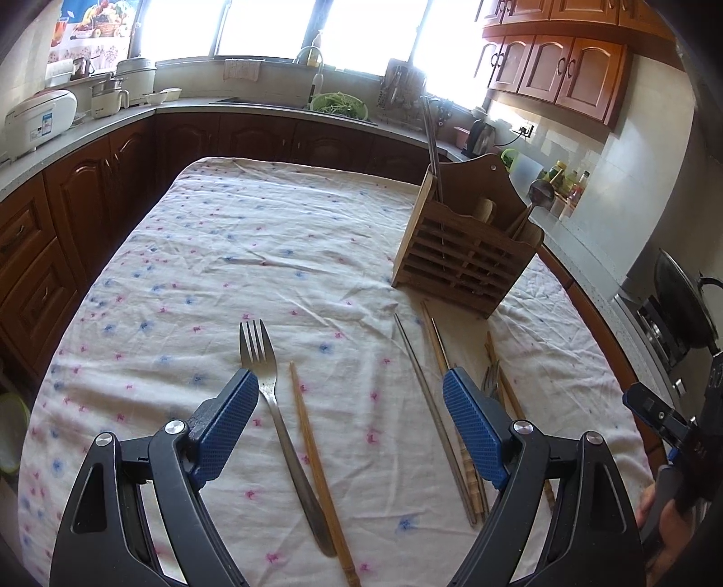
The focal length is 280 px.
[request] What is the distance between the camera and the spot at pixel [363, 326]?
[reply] 27.2 cm
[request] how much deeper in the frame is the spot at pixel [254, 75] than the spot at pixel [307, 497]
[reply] 105.0 cm
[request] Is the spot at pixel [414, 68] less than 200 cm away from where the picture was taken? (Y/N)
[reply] Y
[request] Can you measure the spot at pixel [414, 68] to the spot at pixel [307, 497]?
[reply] 179.5 cm
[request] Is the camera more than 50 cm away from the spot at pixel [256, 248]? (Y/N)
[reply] N
